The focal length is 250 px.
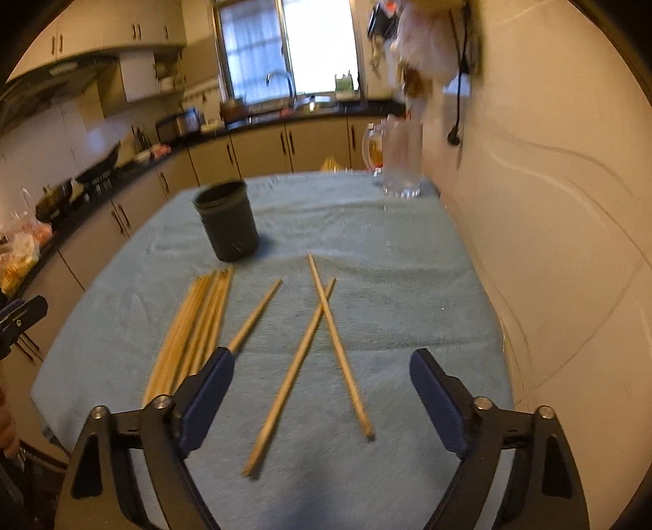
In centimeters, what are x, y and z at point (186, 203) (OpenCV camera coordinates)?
(-35.7, -20.7, 57.2)

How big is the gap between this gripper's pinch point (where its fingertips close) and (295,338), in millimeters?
124

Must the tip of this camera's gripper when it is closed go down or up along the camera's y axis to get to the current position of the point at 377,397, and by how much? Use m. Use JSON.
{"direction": "down", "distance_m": 0.063}

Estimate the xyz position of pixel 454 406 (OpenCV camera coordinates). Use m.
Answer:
(0.044, 0.041, 0.067)

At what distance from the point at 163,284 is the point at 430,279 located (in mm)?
383

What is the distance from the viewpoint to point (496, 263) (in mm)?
415

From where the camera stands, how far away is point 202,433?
6.7 cm

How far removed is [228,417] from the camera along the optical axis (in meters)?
0.19

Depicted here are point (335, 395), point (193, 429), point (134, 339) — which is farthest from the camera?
point (134, 339)

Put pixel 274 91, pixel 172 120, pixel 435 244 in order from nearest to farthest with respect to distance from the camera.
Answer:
pixel 435 244 → pixel 172 120 → pixel 274 91

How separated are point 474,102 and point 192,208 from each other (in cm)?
71.7

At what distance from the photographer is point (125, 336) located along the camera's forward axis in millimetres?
265

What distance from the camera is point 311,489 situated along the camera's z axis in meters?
0.14

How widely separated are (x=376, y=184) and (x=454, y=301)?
0.34 m

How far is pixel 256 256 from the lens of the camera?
1.173 ft

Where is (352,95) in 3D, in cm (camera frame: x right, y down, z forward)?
(23.7, -138.7, 148.0)

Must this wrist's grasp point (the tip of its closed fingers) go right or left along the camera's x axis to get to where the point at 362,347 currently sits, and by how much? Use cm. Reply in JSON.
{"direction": "right", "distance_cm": 3.9}

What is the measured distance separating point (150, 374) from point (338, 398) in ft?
0.69

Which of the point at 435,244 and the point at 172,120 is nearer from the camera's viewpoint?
the point at 435,244

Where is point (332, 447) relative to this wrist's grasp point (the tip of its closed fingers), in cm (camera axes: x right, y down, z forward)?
(0.8, 9.4, 3.7)

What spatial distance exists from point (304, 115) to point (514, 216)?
4.195ft

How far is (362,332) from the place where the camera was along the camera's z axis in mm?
245

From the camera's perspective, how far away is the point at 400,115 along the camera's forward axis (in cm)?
112.2

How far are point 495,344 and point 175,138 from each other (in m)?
1.90

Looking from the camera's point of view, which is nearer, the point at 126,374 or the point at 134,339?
the point at 126,374

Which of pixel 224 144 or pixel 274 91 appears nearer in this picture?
pixel 224 144

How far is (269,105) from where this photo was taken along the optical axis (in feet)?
5.39
